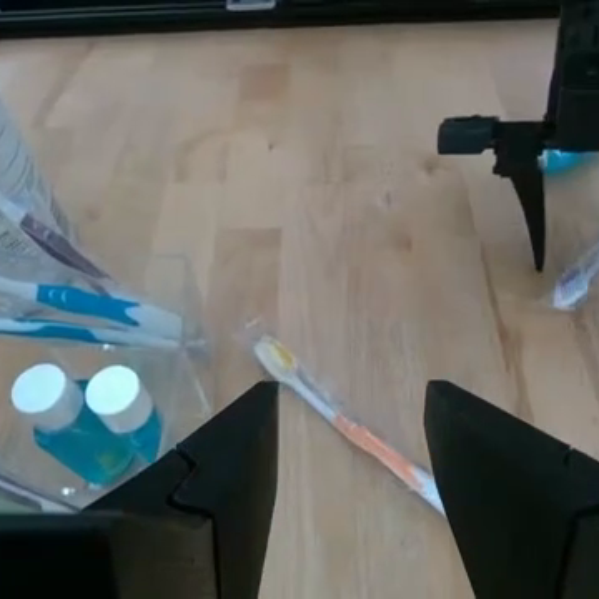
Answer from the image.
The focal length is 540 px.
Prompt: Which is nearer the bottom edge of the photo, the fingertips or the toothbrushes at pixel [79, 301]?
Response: the fingertips

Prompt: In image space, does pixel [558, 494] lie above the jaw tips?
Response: no

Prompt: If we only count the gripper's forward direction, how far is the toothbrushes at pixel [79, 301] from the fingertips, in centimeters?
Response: about 13.0cm

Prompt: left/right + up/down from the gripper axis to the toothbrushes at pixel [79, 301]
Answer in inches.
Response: left by 4.3in, then down by 1.0in

